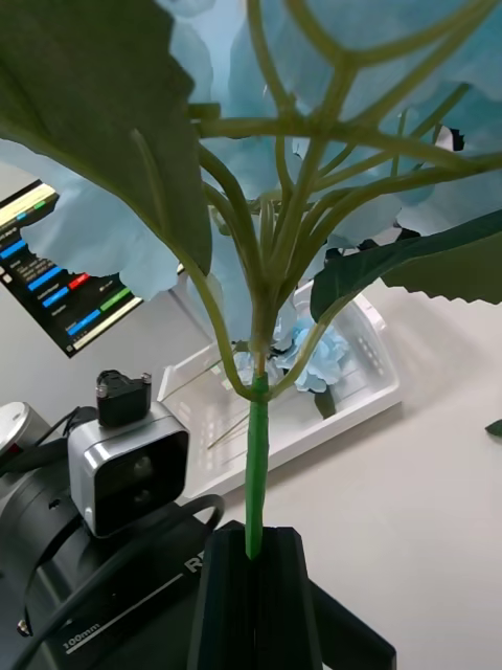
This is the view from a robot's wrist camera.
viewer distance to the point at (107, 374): 16.7 cm
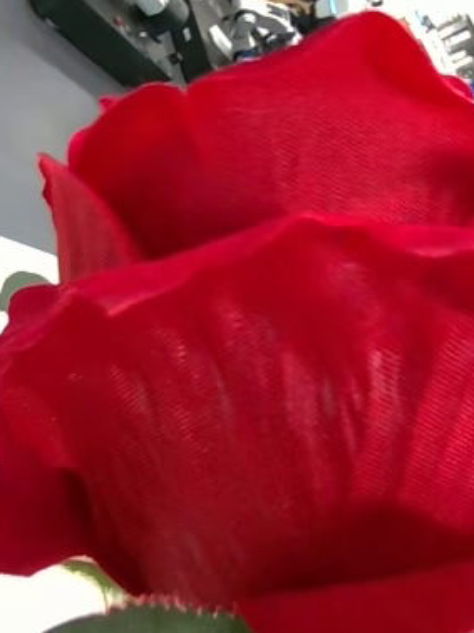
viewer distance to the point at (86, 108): 257.5 cm
